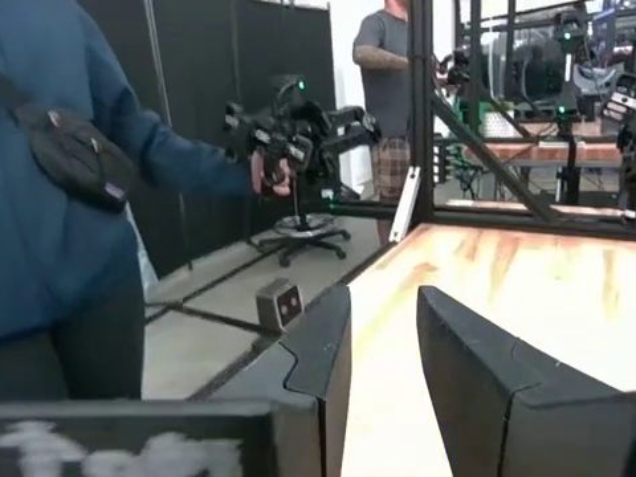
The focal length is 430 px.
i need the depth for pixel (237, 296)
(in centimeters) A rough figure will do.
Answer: 259cm
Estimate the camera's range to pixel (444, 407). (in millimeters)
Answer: 85mm
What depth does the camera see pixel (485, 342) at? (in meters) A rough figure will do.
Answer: 0.07m
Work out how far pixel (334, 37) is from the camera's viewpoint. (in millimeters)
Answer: 3835mm
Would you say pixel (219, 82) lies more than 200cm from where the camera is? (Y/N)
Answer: Y
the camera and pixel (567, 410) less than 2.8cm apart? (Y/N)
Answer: N
